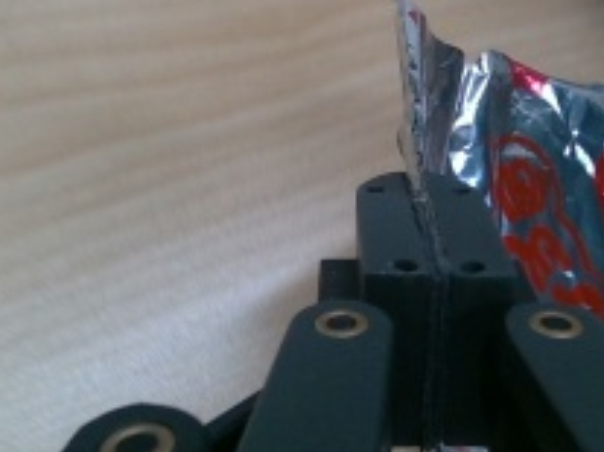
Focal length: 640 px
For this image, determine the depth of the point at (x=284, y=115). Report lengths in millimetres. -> 175mm, roughly.
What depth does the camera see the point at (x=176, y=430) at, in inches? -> I'd say 2.5in.
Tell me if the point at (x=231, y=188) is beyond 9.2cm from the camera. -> yes
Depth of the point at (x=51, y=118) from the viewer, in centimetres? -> Roughly 15.9cm.
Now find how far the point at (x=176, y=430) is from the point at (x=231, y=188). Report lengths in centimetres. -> Somewhere around 10.0cm.
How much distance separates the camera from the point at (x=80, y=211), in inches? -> Roughly 5.8in.
